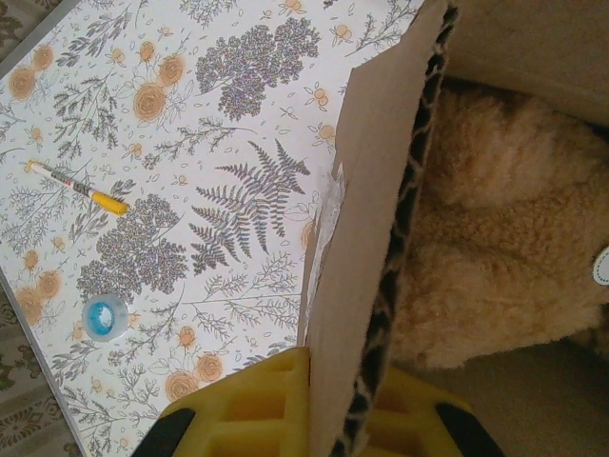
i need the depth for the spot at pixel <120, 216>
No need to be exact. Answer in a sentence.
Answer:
I'd say 404 mm.
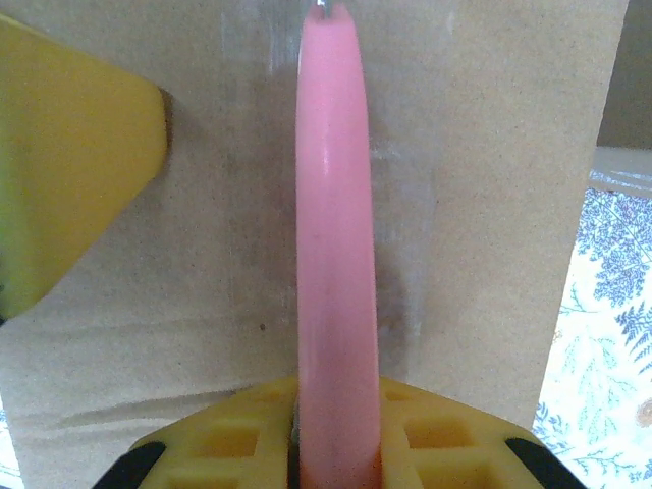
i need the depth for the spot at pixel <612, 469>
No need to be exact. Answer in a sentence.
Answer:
I'd say 417 mm.
